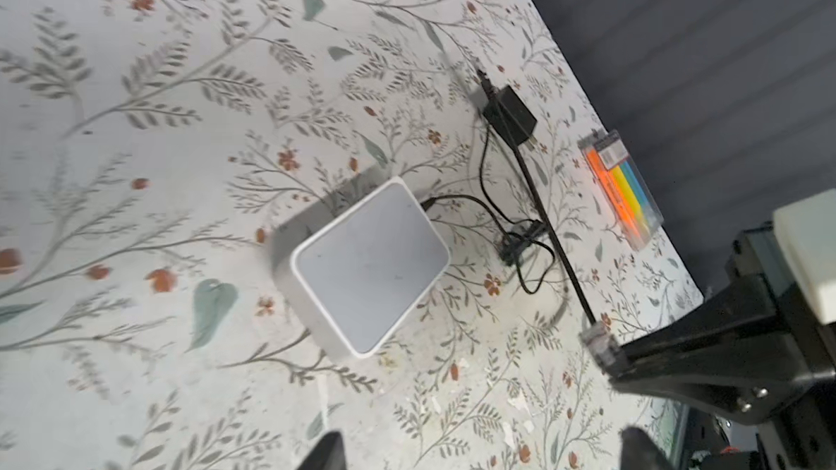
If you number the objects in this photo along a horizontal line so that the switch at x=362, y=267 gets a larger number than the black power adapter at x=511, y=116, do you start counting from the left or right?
Right
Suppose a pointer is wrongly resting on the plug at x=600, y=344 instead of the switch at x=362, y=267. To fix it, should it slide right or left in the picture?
Left
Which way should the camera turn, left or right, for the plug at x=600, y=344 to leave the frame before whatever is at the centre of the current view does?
Left
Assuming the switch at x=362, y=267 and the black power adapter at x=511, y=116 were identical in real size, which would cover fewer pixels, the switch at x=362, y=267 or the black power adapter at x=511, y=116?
The black power adapter
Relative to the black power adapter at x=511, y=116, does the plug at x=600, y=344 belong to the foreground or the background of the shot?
The foreground
